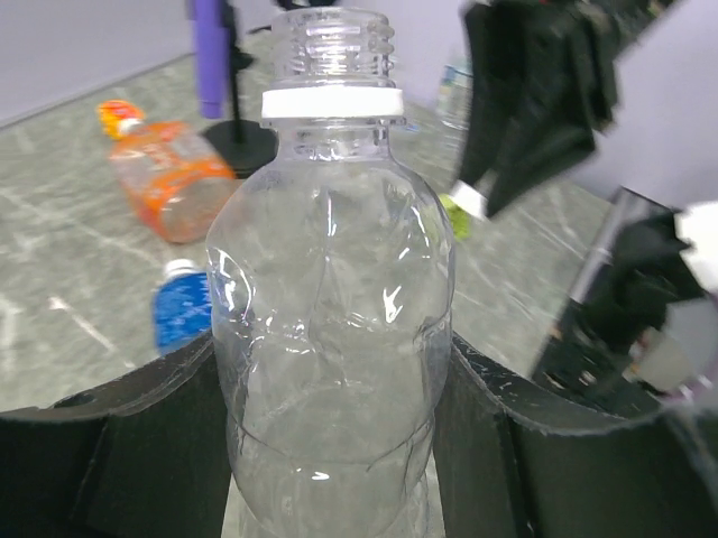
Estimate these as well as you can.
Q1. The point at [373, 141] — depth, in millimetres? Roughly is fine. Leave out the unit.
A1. 91

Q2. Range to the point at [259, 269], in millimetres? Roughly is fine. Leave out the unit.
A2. 89

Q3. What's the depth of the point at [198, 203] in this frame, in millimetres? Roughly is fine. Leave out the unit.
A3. 472

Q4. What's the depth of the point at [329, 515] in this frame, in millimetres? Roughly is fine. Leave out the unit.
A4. 95

